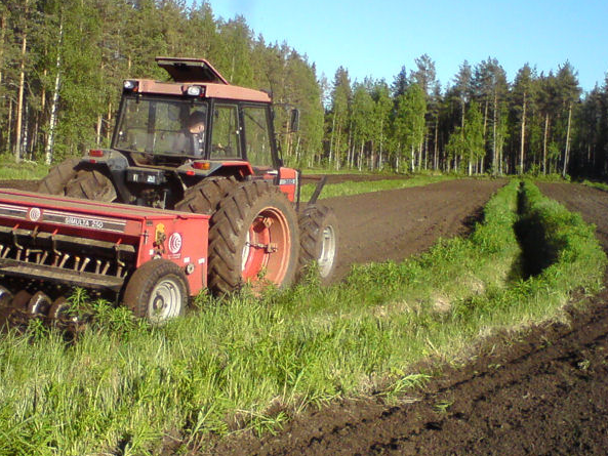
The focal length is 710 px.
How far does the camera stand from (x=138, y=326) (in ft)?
18.9

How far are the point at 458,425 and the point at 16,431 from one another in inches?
111

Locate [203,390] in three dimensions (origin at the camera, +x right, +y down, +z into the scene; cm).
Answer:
(-67, 107, 471)

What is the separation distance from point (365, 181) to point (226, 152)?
36706 millimetres

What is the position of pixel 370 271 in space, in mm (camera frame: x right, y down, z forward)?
(941, 610, 10500)

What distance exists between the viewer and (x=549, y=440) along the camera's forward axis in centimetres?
481

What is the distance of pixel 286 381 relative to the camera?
5.20 metres

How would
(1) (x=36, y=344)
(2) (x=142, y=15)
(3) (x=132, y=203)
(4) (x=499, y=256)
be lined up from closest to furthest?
(1) (x=36, y=344) → (3) (x=132, y=203) → (4) (x=499, y=256) → (2) (x=142, y=15)

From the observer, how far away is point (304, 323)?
22.7 ft

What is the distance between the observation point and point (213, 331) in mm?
6262

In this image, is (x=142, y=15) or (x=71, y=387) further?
(x=142, y=15)

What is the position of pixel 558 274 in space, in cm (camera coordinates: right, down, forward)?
(378, 67, 1120)

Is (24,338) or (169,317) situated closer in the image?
(24,338)

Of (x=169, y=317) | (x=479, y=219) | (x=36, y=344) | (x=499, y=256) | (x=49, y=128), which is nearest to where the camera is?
(x=36, y=344)

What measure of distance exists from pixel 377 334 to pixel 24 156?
131 ft

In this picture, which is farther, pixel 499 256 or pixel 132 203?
pixel 499 256

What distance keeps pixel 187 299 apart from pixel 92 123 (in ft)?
101

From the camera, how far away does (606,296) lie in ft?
36.2

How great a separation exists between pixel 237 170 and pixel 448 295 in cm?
352

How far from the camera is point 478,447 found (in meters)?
4.58

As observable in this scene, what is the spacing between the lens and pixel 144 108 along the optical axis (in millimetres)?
8294

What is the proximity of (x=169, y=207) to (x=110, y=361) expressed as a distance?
3.10 metres

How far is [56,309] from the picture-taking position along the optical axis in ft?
20.0
